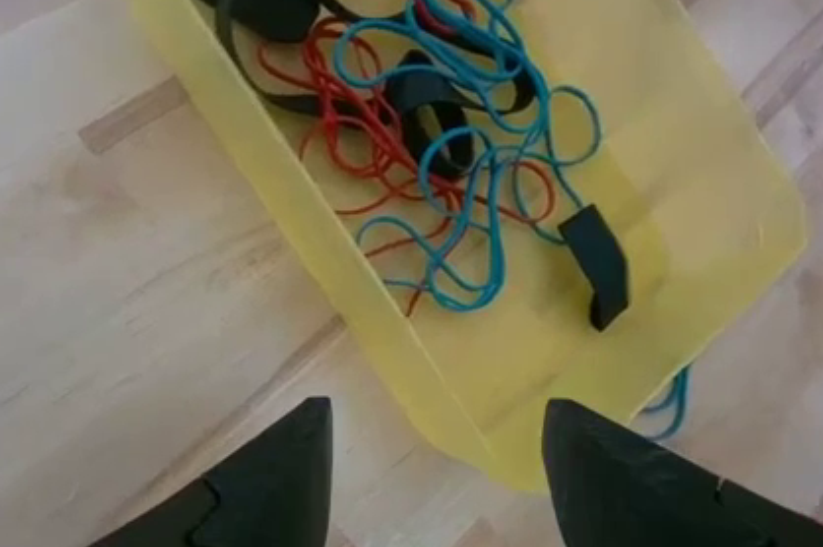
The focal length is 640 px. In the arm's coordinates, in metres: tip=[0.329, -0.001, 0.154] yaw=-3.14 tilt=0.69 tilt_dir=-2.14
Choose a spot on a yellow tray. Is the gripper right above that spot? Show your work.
Yellow tray: pixel (686, 182)
Spot straight below the gripper: (254, 441)
Offset right in the picture ≈ 0.212 m
Offset up in the picture ≈ 0.133 m
Picture right, in the arm's axes = (cos(yaw), sin(yaw)) = (cos(-3.14), sin(-3.14)) = (-1.000, -0.002)
Picture up, in the arm's axes = (-sin(yaw), cos(yaw)) = (0.002, -1.000)
Move = offset right × picture right + offset up × picture up = 0.212 × (-1.000, -0.002) + 0.133 × (0.002, -1.000) = (-0.212, -0.133) m
Goal = tip + move = (0.329, -0.001) + (-0.212, -0.133) = (0.117, -0.134) m
Length of the move = √((-0.212)² + (-0.133)²) = 0.250 m
Lined up (within 0.02 m)? 0.250 ≥ 0.02, so no
